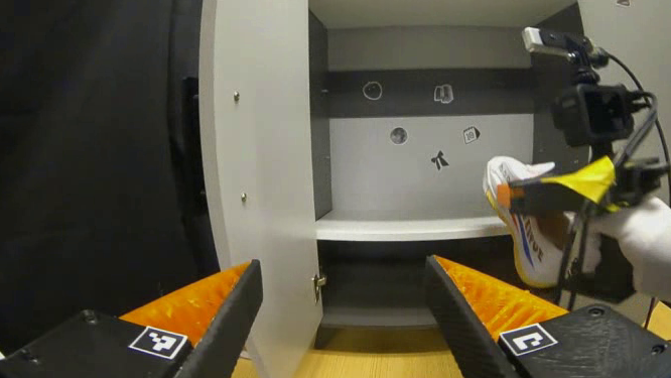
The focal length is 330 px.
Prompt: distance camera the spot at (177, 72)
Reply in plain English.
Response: That's 89.5 centimetres.

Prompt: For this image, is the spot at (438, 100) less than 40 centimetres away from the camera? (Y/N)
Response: N

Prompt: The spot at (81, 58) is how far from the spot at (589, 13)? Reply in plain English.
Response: Approximately 110.8 centimetres.

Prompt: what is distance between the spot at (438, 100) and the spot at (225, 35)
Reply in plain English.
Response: Straight line: 54.8 centimetres.

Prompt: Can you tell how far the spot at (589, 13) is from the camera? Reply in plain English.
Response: Looks like 29.0 centimetres.

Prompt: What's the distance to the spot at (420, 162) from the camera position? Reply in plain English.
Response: Close to 69.8 centimetres.

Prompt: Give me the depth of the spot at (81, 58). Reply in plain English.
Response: 59.0 centimetres or so.

